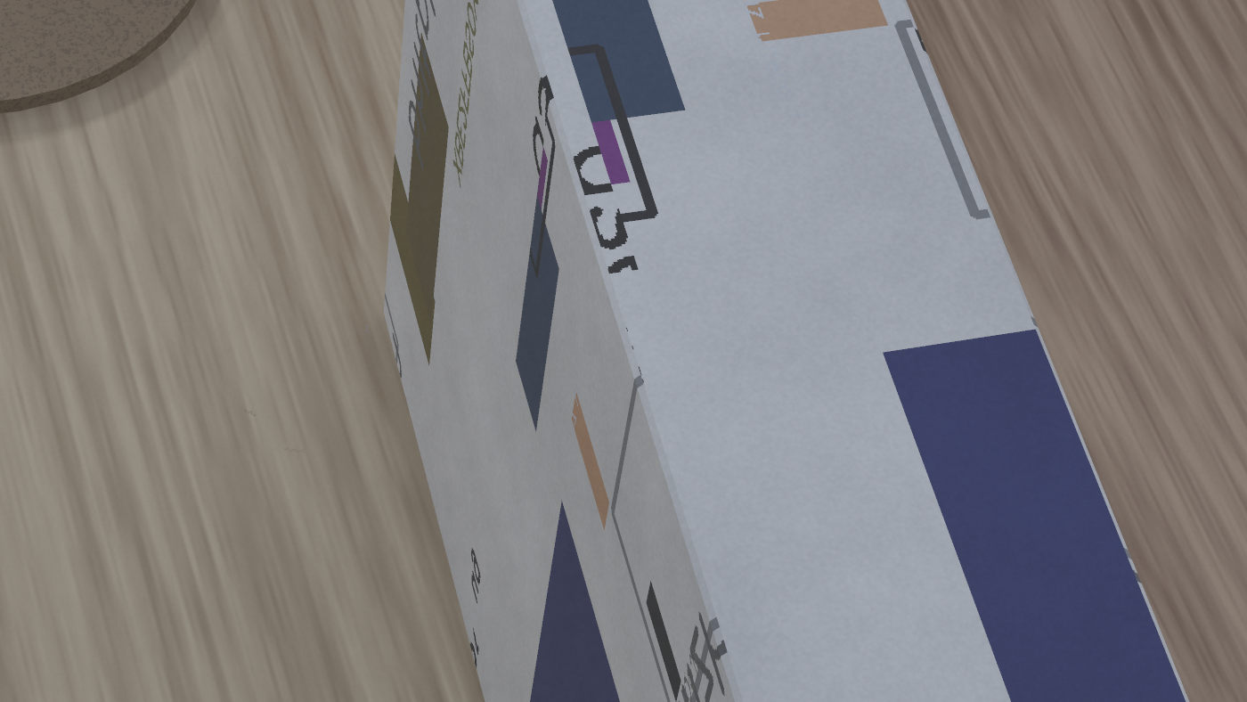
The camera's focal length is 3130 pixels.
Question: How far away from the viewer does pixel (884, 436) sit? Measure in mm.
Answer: 417

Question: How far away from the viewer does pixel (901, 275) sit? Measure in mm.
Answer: 433

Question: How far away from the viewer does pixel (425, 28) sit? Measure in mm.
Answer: 531

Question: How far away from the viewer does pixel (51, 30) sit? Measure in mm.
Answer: 649

